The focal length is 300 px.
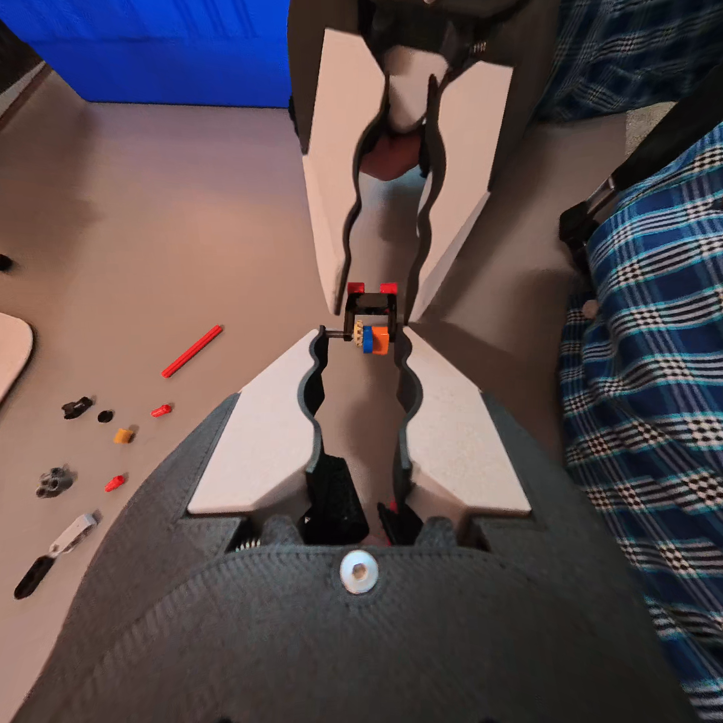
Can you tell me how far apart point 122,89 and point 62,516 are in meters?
0.373

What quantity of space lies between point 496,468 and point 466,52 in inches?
5.80

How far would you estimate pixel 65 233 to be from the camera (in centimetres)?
25.7

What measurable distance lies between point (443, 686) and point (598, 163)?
289 millimetres

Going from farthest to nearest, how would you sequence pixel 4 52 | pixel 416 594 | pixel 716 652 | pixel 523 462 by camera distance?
pixel 4 52 > pixel 716 652 > pixel 523 462 > pixel 416 594

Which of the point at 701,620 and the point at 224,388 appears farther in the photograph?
the point at 224,388

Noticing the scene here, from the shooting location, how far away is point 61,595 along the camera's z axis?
16.6cm

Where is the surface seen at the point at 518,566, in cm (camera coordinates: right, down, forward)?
(2.6, 3.4, 5.0)

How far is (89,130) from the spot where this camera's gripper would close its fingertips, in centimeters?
37.3

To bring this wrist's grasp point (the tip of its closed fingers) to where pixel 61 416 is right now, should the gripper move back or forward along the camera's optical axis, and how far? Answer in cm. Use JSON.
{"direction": "forward", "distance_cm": 5.0}

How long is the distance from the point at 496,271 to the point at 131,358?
0.825ft

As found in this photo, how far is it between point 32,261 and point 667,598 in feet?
1.447

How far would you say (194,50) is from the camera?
238 mm

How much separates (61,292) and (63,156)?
0.163m

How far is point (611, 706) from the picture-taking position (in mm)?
37

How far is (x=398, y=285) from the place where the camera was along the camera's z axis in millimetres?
200

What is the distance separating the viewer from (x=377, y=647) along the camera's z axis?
42 mm

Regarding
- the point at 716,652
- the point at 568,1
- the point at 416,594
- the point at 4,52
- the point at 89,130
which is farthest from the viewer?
the point at 4,52

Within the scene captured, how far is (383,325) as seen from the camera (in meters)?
0.171

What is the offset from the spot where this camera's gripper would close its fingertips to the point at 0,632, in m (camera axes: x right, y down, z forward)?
(-0.195, 0.162, 0.012)

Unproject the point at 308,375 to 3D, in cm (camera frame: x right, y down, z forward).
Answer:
(-1.7, 0.5, 10.0)

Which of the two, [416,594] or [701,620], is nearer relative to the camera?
[416,594]

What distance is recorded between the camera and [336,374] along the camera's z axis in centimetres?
18.6

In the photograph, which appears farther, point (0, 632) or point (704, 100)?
point (0, 632)

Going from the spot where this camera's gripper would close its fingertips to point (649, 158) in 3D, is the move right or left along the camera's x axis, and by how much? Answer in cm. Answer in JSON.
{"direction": "right", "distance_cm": 11.0}

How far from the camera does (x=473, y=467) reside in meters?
0.071

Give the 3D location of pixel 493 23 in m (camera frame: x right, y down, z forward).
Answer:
(0.048, -0.122, 0.110)
